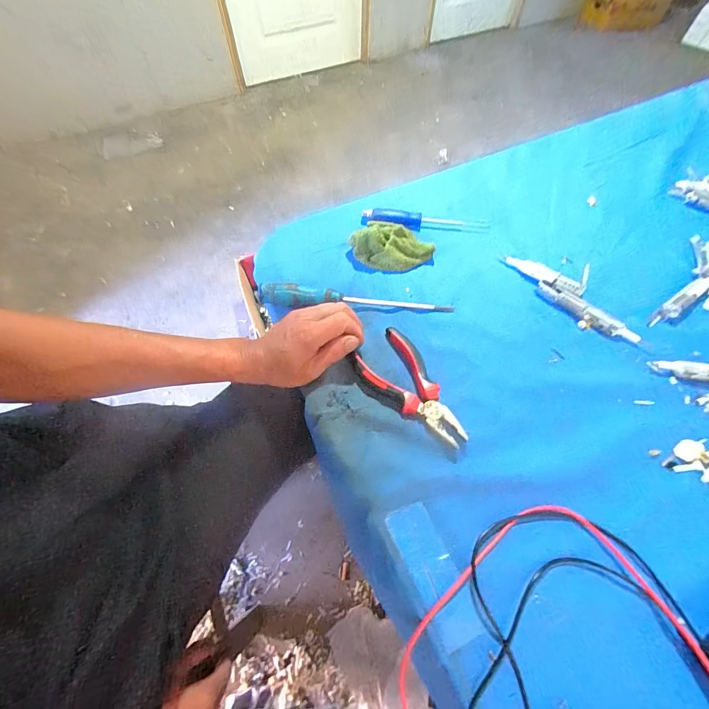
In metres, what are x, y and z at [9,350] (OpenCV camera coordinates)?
(-0.285, -0.003, 0.283)

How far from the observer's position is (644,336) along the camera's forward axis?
430 millimetres

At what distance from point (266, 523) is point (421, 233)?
2.598 feet

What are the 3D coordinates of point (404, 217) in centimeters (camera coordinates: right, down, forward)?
(7.7, -20.9, 51.7)

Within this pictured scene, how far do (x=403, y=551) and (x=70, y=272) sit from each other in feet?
5.186

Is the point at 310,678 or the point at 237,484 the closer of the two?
the point at 237,484

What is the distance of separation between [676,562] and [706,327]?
0.305 meters

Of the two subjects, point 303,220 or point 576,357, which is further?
point 303,220

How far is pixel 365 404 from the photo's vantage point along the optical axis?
384 mm

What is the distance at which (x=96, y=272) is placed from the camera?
4.320ft

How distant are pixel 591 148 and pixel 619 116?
0.131m

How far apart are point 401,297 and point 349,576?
2.408 feet

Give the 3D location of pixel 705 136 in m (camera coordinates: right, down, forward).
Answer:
(0.667, -0.412, 0.639)

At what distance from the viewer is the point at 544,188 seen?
1.851ft

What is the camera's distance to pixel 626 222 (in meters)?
0.529

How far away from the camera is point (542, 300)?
45.4 cm

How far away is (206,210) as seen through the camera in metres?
1.427

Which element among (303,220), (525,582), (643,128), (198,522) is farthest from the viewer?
(643,128)

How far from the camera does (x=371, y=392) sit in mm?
393

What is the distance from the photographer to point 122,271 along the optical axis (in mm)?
1323

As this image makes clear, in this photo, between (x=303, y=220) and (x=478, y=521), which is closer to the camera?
(x=478, y=521)

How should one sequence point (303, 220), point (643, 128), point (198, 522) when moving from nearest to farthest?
point (198, 522)
point (303, 220)
point (643, 128)

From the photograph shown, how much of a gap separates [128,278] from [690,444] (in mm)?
1616
